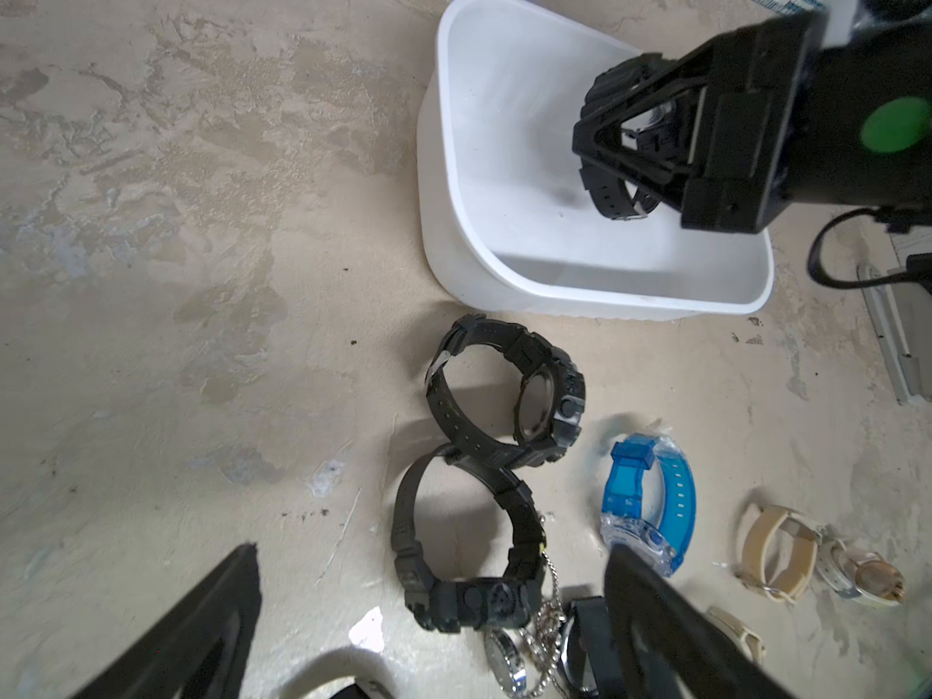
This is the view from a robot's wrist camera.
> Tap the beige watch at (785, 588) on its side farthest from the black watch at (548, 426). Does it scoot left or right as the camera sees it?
left
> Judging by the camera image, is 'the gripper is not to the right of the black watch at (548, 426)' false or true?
true
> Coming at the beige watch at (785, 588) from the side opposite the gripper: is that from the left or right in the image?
right
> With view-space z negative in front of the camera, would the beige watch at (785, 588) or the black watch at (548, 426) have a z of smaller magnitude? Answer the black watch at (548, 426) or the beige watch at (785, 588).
the black watch
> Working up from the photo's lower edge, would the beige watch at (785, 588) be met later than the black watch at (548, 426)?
no
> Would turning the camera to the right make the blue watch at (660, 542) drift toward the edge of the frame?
no
